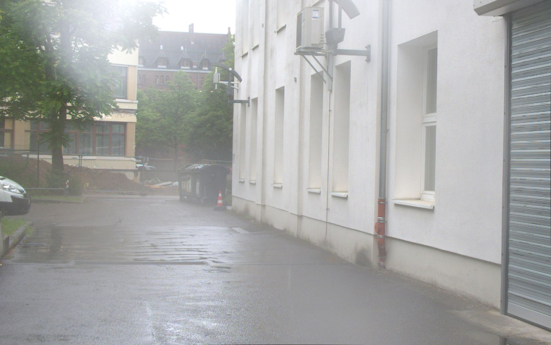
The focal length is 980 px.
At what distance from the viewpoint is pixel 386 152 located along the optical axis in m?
14.9

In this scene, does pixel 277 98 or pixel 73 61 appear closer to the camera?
pixel 277 98

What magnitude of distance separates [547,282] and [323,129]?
10.3 m

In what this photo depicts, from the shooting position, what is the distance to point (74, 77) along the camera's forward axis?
38889 mm

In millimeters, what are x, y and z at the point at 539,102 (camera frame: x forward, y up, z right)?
(9800, 658, 2647)

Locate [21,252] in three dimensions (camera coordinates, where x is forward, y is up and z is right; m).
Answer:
(17.32, -1.46, -4.44)

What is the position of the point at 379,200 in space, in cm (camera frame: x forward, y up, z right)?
(1515, -49, 163)

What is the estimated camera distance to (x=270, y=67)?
81.0 feet

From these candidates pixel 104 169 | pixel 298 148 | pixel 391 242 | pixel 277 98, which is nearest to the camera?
pixel 391 242

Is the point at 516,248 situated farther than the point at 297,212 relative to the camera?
No

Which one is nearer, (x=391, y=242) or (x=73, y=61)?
(x=391, y=242)

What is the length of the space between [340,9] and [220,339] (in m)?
9.83

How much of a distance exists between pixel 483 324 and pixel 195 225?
47.3ft

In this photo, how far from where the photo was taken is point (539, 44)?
1002 cm

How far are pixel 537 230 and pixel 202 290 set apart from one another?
175 inches

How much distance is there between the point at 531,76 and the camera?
10.2m

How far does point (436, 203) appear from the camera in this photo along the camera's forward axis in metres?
14.0

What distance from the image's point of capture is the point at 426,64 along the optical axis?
47.3 feet

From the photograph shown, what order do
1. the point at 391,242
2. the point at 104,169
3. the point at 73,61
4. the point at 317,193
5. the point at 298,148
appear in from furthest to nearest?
the point at 104,169 → the point at 73,61 → the point at 298,148 → the point at 317,193 → the point at 391,242

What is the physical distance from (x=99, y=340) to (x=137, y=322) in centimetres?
97

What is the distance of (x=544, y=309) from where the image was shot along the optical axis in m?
9.62

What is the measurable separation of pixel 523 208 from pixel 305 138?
34.1 ft

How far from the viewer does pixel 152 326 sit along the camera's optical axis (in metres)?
9.58
